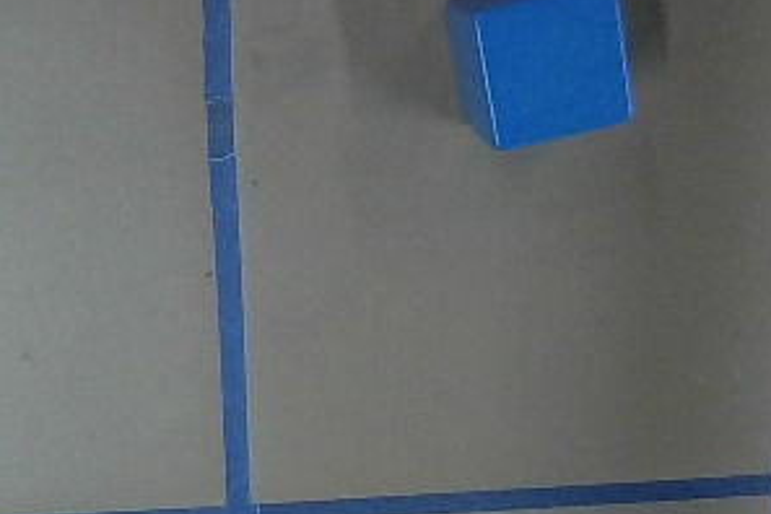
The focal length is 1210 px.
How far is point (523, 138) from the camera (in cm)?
41.5
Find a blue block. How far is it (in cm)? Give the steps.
Position in the image: (538, 40)
Endpoints: (456, 75), (624, 42)
Apparent span = sqrt((624 - 456)^2 + (75 - 42)^2) = 171 px
Actual span ≈ 6.0 cm
Distance = focal length * actual span / apparent span = 1210 * 6.0 / 171 = 42.5 cm
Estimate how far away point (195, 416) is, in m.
0.499
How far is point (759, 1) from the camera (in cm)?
45.2
